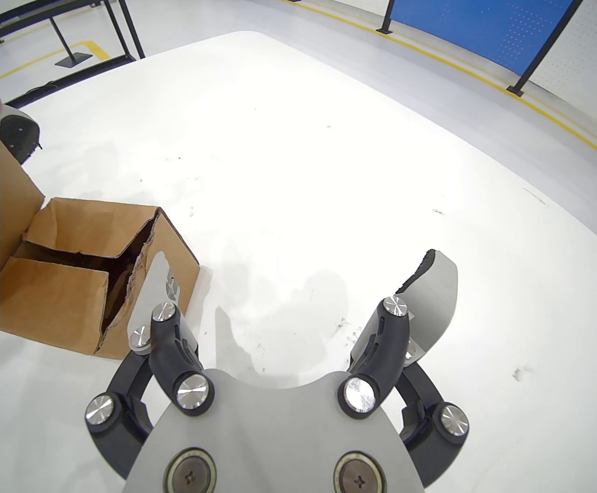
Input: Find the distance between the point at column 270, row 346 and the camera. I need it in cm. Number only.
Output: 17.5
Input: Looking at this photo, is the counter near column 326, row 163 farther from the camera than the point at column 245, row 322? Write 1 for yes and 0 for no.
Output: 1
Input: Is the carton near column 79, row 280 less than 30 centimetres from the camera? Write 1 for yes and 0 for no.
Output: 1
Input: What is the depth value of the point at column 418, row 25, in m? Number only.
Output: 1.927
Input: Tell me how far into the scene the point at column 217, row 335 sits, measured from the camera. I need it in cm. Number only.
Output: 17.9
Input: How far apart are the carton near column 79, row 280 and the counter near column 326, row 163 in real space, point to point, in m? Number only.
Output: 0.249
